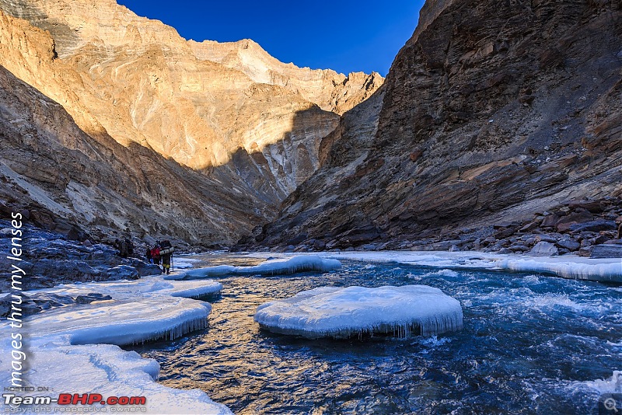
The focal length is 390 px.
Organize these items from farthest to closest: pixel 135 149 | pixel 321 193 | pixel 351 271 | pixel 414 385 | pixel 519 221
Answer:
pixel 135 149 → pixel 321 193 → pixel 519 221 → pixel 351 271 → pixel 414 385

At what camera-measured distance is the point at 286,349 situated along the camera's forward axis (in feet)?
23.9

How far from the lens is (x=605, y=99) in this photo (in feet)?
97.5

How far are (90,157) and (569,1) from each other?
199ft

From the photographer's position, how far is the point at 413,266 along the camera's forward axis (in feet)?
64.4

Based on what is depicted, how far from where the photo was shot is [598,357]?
6.22 m

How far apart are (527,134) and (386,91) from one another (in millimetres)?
25487

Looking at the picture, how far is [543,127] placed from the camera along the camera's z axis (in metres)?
32.0

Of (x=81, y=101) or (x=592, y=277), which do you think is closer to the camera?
(x=592, y=277)

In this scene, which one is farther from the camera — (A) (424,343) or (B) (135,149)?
(B) (135,149)

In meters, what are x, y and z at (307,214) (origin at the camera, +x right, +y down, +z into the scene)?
(-0.44, 0.84, 48.94)

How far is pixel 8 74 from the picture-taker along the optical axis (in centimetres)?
4841

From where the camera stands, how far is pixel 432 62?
153 ft

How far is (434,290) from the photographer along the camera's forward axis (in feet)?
32.7

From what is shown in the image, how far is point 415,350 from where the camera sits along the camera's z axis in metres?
7.09

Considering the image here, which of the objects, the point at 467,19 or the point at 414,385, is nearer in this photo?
the point at 414,385

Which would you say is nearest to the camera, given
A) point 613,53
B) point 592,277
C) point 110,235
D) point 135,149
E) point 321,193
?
point 592,277

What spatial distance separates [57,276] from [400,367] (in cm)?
1357

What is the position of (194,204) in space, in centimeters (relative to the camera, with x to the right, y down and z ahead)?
(-2232, -52, 7412)

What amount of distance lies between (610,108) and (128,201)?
186 ft

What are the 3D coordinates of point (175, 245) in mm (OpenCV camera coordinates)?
(-19537, 5542, 55594)

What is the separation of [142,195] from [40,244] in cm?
4962

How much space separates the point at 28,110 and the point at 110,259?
4018 cm
